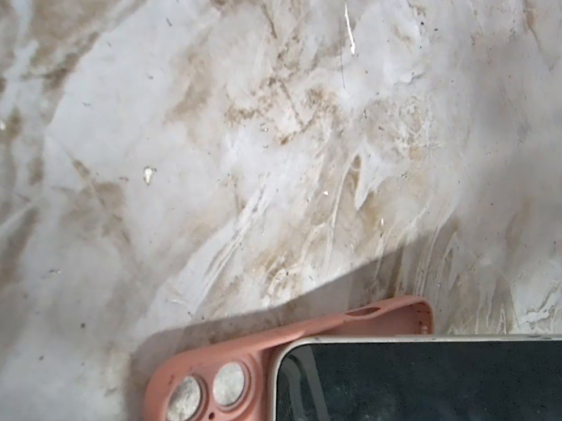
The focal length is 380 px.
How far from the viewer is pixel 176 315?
0.11 meters

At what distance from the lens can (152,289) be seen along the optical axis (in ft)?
0.34

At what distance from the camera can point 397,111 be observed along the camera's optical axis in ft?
0.65

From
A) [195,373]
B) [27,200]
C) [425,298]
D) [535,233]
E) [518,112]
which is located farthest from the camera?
[535,233]

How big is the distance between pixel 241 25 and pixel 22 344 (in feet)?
0.37

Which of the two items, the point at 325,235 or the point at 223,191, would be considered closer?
the point at 223,191

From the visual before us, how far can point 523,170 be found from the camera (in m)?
0.31

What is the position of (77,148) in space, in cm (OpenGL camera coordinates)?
(-5.2, 1.4, -9.3)

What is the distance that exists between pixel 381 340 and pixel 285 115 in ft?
0.27

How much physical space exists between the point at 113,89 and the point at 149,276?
0.05 metres

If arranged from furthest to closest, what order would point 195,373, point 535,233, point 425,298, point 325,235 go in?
point 535,233, point 425,298, point 325,235, point 195,373

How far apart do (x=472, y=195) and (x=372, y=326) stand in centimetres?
12.4

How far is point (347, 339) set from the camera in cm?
13.2

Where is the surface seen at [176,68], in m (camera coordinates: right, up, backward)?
(-0.032, 0.038, -0.116)

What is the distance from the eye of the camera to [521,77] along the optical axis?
0.31 metres

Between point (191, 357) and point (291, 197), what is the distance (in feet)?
0.22

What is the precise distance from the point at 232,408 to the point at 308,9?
5.41 inches

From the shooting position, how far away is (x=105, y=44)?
0.10 meters

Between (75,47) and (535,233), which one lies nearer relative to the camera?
(75,47)

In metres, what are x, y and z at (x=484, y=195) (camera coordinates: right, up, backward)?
(0.123, 0.006, -0.264)

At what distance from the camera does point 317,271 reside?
0.505 feet

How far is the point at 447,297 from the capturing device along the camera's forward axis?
0.23 m

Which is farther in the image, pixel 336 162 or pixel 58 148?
pixel 336 162
